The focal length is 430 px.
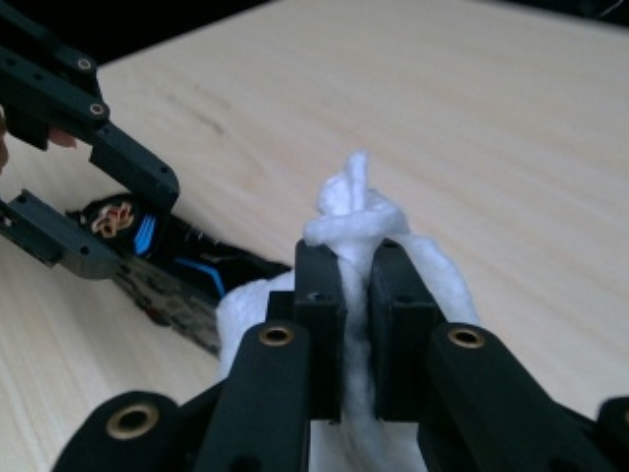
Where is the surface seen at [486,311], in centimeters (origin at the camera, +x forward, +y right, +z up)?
(19.7, 7.8, -3.5)

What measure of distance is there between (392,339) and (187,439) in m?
0.036

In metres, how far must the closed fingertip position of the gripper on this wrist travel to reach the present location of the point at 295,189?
0.159

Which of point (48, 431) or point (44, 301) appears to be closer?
point (48, 431)

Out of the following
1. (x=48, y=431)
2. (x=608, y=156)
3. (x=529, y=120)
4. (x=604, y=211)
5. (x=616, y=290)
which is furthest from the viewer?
(x=529, y=120)

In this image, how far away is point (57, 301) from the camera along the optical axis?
218 mm

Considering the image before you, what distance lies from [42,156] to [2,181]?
3.3 centimetres

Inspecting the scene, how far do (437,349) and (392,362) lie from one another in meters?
0.012

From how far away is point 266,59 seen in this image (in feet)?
1.315

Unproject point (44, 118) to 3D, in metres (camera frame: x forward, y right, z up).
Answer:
(0.172, -0.112, 0.048)

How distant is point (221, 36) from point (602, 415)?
48.2 centimetres

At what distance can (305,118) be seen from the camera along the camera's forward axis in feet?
1.061

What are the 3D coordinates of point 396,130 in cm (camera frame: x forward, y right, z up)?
(30.3, 5.7, 7.4)

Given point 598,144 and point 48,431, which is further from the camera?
point 598,144

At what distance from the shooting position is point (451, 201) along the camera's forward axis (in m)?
0.248

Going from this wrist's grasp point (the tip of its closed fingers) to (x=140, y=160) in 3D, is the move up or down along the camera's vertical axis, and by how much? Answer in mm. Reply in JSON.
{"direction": "up", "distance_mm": 37}

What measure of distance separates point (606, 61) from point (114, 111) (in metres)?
0.406

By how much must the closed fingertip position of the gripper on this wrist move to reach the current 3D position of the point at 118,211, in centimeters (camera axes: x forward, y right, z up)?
(5.0, -8.1, 1.6)

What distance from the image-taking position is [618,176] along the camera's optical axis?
0.253 meters

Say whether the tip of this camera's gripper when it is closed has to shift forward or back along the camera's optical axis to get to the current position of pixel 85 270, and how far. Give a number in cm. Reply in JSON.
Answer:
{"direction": "forward", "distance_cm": 4.1}

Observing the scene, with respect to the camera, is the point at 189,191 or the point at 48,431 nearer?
the point at 48,431

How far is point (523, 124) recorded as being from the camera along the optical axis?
29.6cm

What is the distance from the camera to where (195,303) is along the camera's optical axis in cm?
15.6

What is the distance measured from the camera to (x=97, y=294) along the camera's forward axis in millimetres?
220

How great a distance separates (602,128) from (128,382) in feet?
1.053

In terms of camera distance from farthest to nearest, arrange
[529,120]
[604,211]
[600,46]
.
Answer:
[600,46] → [529,120] → [604,211]

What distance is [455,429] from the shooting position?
0.062 metres
